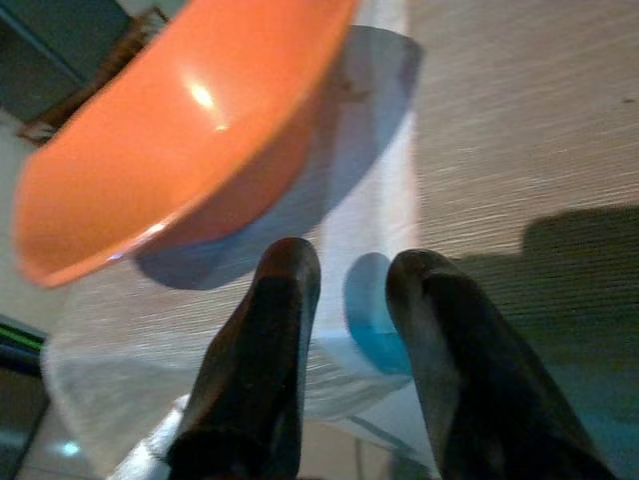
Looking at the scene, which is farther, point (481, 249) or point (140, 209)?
point (140, 209)

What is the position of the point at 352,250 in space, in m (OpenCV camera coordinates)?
(0.011, 0.005, 0.143)

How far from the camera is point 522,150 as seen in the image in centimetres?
13.1

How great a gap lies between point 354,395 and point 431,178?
0.085 meters

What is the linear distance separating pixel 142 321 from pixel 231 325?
13.0 centimetres

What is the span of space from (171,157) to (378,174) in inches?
5.69

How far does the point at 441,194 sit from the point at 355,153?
0.049 m

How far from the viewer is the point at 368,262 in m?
0.137

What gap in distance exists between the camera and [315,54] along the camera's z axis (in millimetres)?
120

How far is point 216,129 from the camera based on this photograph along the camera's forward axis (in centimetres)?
25.0

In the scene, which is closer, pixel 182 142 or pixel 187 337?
pixel 187 337

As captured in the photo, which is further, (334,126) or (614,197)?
(334,126)

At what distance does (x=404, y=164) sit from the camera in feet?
0.507

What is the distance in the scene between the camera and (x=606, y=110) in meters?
0.124

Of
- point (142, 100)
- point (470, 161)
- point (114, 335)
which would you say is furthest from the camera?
point (142, 100)

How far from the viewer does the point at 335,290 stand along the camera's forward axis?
0.137 m

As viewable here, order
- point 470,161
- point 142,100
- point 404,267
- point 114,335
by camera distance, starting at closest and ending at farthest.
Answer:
point 404,267, point 470,161, point 114,335, point 142,100

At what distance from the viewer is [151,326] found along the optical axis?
176mm

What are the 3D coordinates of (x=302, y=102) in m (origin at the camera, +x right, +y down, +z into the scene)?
(-0.006, -0.040, 0.121)

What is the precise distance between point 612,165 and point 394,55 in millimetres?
121

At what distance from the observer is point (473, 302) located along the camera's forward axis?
74 mm

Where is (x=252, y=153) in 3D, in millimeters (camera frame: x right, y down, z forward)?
(-20, -24, 119)

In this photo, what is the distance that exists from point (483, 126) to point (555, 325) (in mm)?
76
